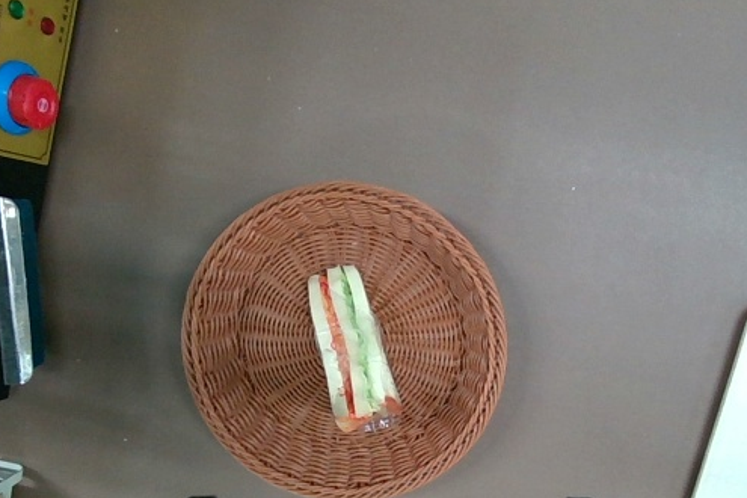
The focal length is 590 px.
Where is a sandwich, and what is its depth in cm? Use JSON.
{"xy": [364, 397], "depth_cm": 46.9}
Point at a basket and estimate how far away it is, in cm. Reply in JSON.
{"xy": [252, 364], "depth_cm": 57.5}
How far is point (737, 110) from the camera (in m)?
0.540
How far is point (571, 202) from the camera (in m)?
0.555
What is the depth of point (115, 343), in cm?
58.6
